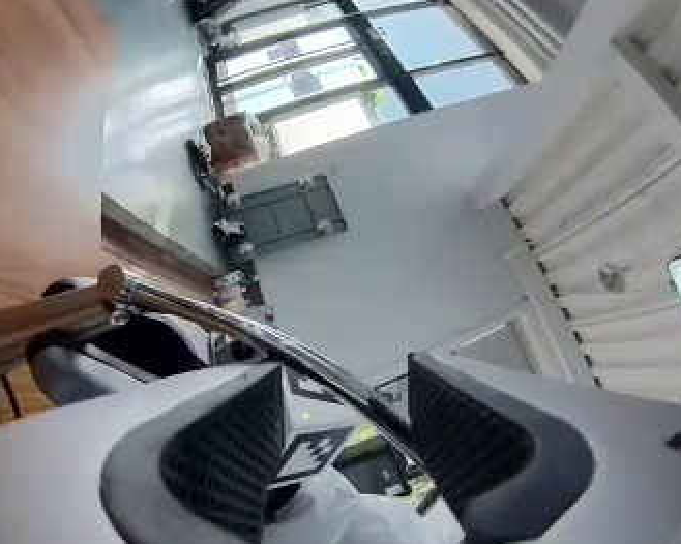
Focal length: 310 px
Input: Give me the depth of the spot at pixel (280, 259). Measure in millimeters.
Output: about 2958 millimeters
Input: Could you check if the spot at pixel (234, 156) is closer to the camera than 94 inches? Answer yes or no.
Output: no
